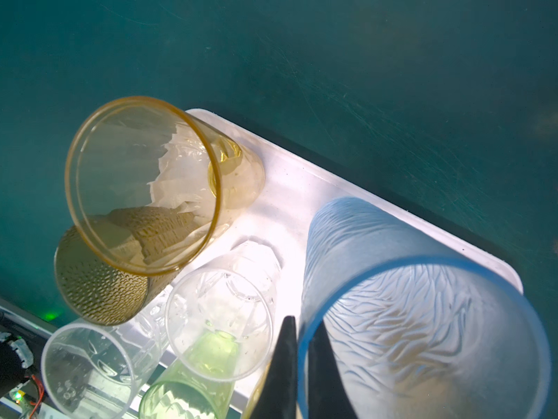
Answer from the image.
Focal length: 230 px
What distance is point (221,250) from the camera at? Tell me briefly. Looks like 27.3 centimeters.
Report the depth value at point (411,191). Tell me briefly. Approximately 22.7 centimeters.
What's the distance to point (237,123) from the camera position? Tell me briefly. 24.9 centimeters from the camera.
